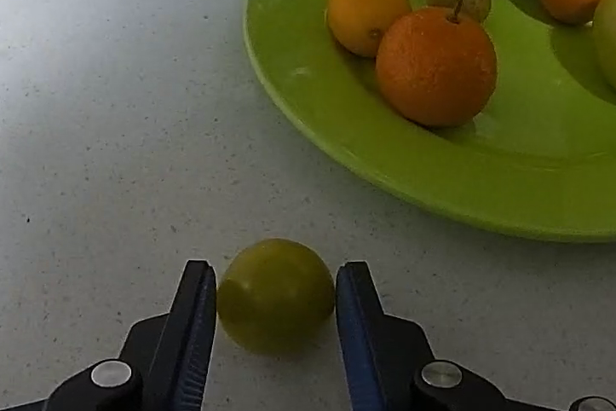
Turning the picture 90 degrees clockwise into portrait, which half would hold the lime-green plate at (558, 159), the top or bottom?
bottom
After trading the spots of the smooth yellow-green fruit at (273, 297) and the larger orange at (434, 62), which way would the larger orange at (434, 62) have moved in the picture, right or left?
left
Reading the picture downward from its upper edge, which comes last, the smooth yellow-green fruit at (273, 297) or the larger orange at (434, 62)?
the smooth yellow-green fruit
